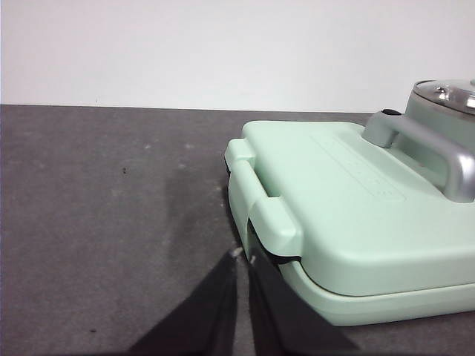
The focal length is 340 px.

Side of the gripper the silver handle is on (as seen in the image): right
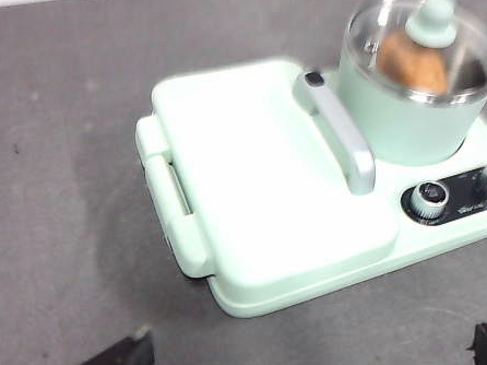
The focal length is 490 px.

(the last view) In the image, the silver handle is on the right.
